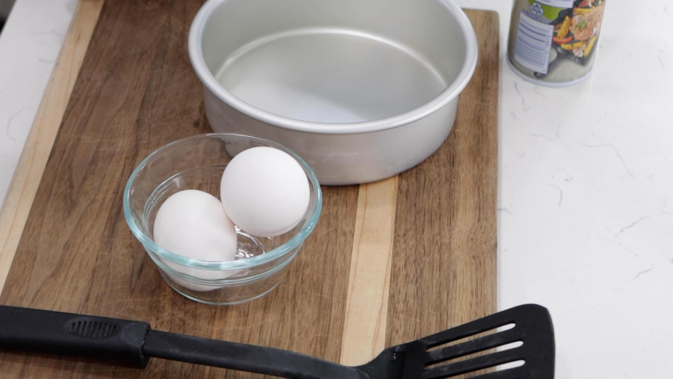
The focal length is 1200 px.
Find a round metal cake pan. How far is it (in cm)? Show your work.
Pixel: (335, 63)
Opposite edges: (188, 41), (464, 85)
Size in pixels = √((464 − 188)² + (85 − 41)²) = 279 px
Actual size ≈ 17.0 cm
Depth = focal length × actual size ÷ size in pixels = 1200 × 17.0 ÷ 279 = 73.1 cm
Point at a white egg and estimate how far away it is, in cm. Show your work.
Pixel: (195, 234)
Opposite edges: (178, 192), (217, 287)
Size in pixels = √((217 − 178)² + (287 − 192)²) = 103 px
Actual size ≈ 5.1 cm
Depth = focal length × actual size ÷ size in pixels = 1200 × 5.1 ÷ 103 = 59.4 cm
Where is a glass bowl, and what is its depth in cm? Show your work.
Pixel: (208, 178)
Opposite edges: (147, 156), (277, 284)
Size in pixels = √((277 − 147)² + (284 − 156)²) = 182 px
Actual size ≈ 9.5 cm
Depth = focal length × actual size ÷ size in pixels = 1200 × 9.5 ÷ 182 = 62.6 cm
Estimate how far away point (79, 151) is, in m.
0.69
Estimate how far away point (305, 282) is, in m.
0.62
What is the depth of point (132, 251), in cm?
63.6
